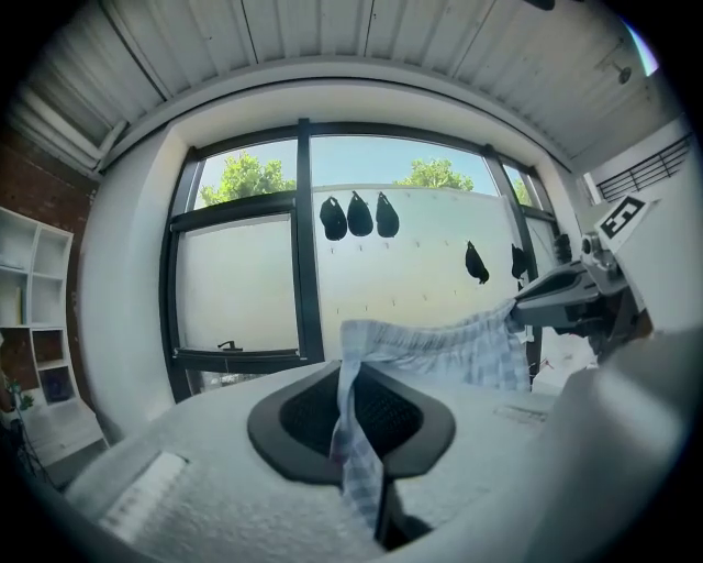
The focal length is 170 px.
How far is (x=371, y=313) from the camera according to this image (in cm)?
85.8

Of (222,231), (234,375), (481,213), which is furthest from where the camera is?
(481,213)

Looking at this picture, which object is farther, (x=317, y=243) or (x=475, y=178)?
(x=475, y=178)

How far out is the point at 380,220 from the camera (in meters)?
0.90

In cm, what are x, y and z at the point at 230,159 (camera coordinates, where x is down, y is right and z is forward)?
(-86.3, -84.7, 89.5)

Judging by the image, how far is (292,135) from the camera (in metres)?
0.91

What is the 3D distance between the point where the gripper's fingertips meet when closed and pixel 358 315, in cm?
75.6

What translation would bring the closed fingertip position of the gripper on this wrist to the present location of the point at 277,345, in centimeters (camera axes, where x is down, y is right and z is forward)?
(27.1, -35.3, 63.8)

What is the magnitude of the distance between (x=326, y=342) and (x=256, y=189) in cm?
98.7

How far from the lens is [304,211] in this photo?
0.79m

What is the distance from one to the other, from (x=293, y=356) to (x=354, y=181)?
1034 millimetres

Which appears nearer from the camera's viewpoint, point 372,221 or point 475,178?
point 372,221

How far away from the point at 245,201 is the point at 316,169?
18.85 inches

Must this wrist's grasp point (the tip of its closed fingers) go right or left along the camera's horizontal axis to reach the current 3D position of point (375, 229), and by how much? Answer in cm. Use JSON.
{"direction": "right", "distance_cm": 14.4}

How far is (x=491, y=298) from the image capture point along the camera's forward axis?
931mm

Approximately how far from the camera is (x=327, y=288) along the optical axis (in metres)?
0.85

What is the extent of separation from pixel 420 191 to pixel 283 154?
932mm

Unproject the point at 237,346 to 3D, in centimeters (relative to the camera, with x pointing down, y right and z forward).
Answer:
(34.9, -56.8, 73.6)

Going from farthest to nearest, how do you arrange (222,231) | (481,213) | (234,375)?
(481,213)
(222,231)
(234,375)

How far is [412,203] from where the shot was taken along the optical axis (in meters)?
0.95

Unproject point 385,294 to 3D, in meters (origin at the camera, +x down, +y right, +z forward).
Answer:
(0.078, 0.199, 0.875)

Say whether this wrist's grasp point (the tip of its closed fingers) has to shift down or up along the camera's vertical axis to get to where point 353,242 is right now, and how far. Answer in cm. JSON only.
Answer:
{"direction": "up", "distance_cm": 25.6}

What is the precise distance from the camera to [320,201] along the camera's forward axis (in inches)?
34.86

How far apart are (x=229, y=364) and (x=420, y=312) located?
3.463ft

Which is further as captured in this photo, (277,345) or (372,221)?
(372,221)

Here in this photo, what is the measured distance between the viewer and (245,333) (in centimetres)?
74.7

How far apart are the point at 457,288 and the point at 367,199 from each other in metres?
0.77
